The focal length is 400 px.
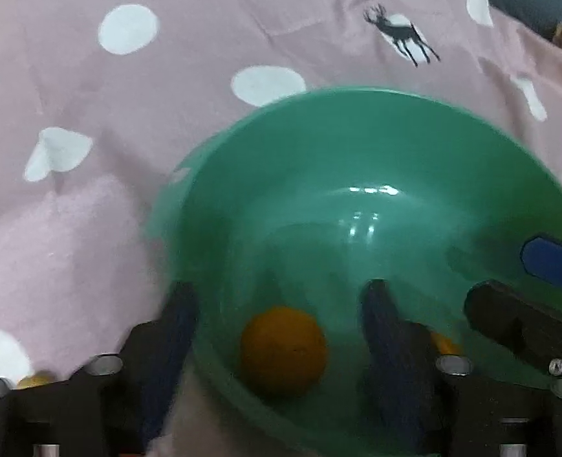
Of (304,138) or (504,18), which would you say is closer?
(304,138)

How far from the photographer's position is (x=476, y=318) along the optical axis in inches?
4.56

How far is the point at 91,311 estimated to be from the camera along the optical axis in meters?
0.202

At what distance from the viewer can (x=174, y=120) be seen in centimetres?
32.1

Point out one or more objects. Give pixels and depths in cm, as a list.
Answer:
- green bowl [370, 125]: 23.9 cm

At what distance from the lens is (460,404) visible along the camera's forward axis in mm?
68

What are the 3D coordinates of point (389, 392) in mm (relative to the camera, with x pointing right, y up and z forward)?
(24, -38, 83)

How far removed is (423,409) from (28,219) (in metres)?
0.246

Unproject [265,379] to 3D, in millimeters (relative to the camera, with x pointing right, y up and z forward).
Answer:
(-7, -66, 164)

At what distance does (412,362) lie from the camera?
0.273 ft

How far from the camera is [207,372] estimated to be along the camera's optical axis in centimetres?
13.2

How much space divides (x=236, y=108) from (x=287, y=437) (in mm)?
277

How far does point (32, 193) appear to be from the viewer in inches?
9.33

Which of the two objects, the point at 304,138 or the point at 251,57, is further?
the point at 251,57

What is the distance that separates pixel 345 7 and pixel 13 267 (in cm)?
42.8

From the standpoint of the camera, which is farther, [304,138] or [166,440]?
[304,138]

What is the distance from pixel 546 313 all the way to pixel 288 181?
0.177 metres

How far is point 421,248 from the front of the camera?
250mm
